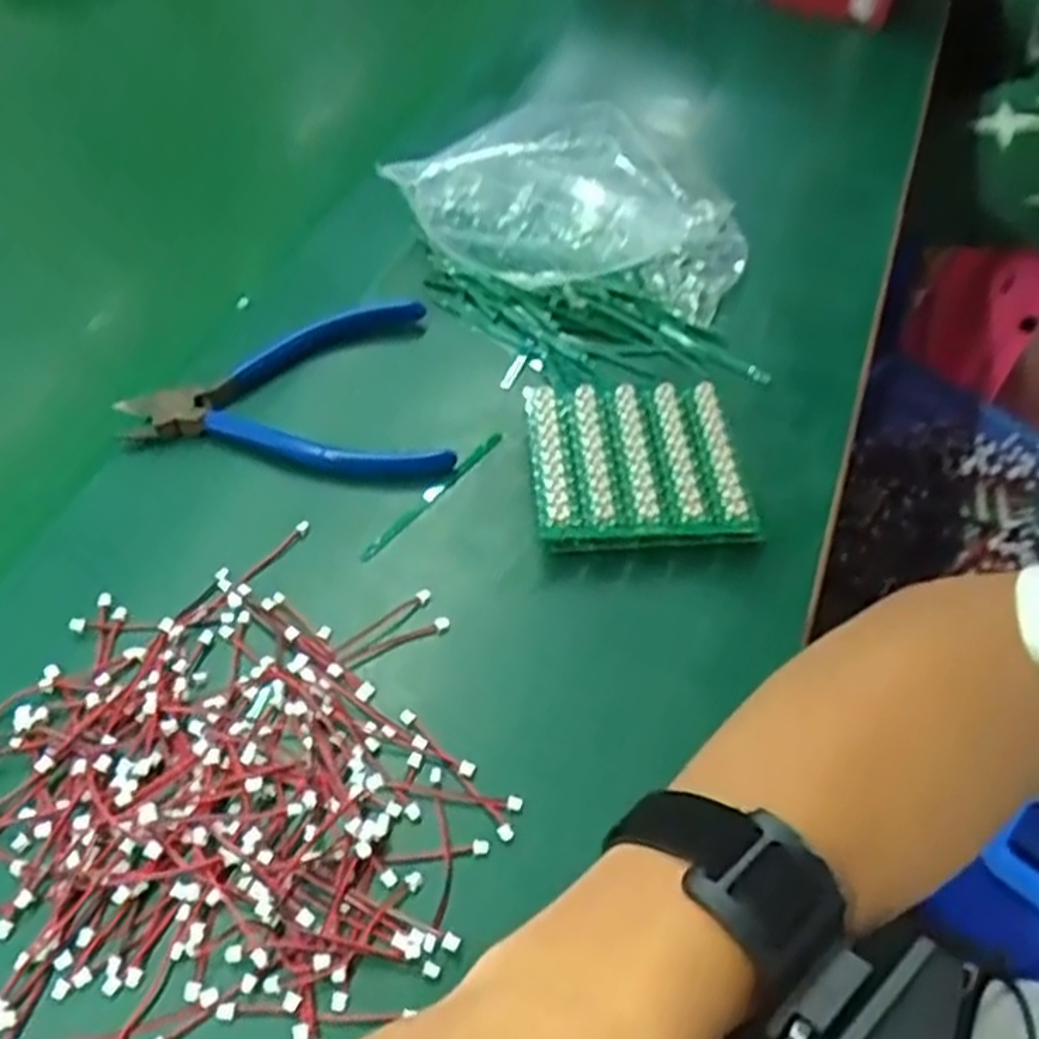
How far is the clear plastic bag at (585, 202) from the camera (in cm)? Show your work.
Endpoints: (379, 167), (746, 249)
Actual span ≈ 19.4 cm
Span in pixels = √((746 − 379)² + (249 − 167)²) = 376 px
Focal length ≈ 920 px
Distance = focal length × actual span ÷ span in pixels = 920 × 19.4 ÷ 376 = 47.5 cm
